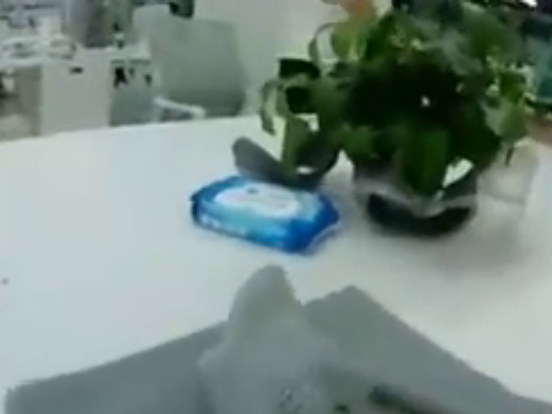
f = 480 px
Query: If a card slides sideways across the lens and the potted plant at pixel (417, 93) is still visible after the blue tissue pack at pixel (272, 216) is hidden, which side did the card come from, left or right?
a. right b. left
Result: b.
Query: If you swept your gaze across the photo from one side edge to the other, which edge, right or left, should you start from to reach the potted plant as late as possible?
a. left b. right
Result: a.
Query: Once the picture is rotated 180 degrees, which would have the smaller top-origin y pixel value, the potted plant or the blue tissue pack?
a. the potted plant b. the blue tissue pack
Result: b.
